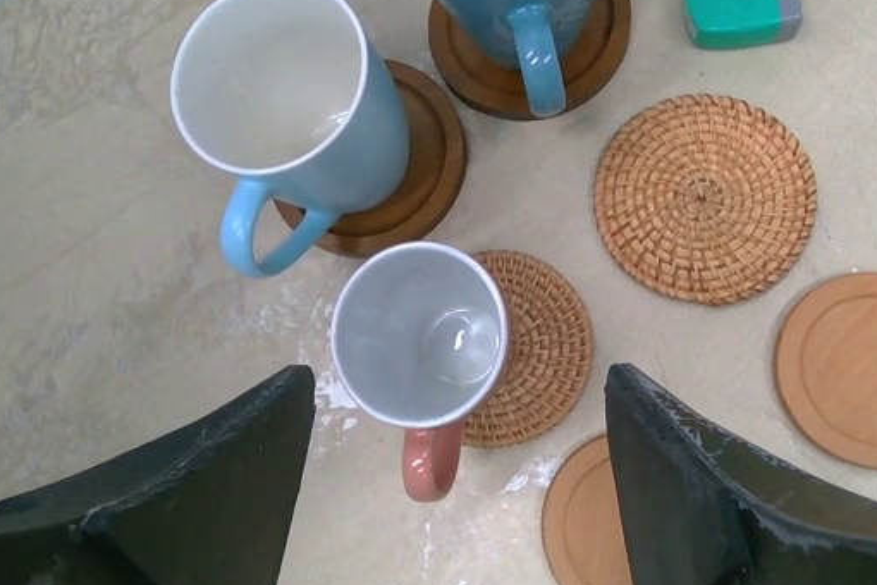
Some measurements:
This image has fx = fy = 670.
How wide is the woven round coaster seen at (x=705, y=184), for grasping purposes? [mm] 107 mm
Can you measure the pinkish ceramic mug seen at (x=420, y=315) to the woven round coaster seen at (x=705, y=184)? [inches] 6.1 in
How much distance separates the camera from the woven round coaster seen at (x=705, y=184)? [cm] 33.3 cm
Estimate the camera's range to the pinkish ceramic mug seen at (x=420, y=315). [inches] 12.6 in
